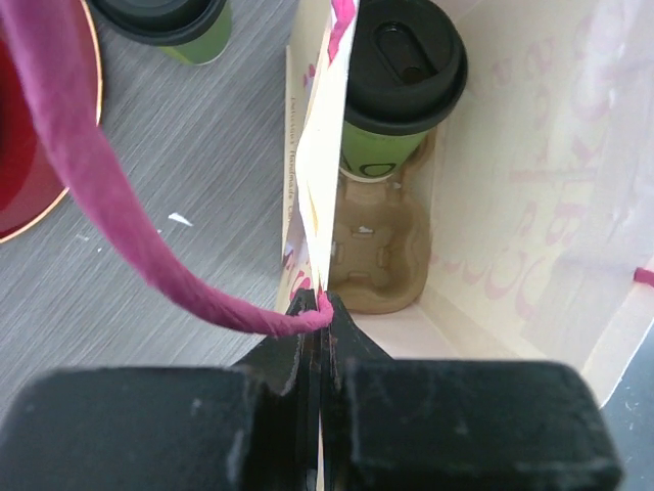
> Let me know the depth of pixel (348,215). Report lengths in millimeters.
347 millimeters.
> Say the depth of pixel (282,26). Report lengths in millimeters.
339 millimeters.
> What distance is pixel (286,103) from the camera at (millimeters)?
342 millimeters.
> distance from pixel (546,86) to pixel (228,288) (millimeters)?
294 millimeters.
